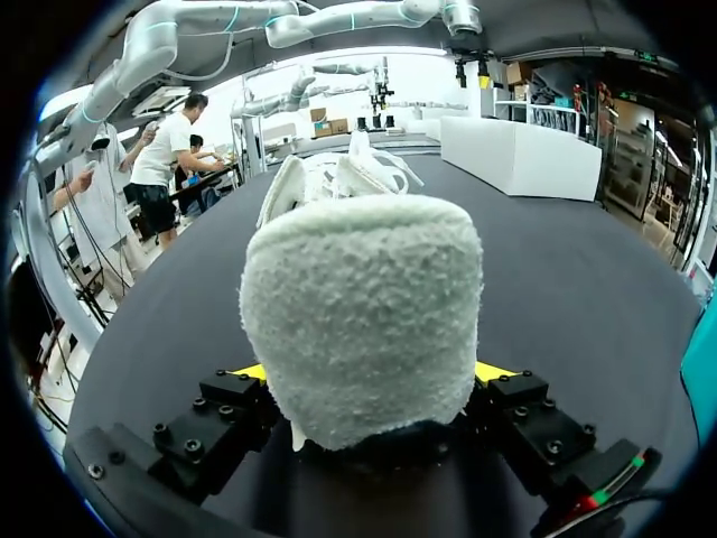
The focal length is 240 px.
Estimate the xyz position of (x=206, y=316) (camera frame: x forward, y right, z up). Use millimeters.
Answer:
(178, -159, -38)

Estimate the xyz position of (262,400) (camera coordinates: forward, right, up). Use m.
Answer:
(0.077, -0.045, -0.050)

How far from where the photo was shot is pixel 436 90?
122.43 inches

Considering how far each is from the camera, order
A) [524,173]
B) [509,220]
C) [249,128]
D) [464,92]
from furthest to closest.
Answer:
[464,92]
[249,128]
[524,173]
[509,220]

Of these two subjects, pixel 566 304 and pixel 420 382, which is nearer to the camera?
pixel 420 382

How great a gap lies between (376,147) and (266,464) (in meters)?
1.24

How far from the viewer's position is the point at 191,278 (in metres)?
0.23

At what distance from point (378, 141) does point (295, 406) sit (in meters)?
1.52

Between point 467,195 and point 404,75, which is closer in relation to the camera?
point 467,195

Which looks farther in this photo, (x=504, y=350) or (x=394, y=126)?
(x=394, y=126)

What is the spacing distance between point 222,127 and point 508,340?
16.730ft

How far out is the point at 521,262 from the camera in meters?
0.21

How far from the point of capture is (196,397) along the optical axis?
0.371 ft

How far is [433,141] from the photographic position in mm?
1205

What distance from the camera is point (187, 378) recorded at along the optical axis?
0.12 m

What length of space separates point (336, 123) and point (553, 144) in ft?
13.95

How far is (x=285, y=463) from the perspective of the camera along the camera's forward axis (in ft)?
0.28

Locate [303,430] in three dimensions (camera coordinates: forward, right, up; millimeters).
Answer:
(66, -25, -53)

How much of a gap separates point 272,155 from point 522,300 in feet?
14.80

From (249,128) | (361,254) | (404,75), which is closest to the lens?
(361,254)

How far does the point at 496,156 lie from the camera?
36.9 centimetres

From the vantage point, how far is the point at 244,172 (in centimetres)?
167.9

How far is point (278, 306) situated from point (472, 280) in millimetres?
52
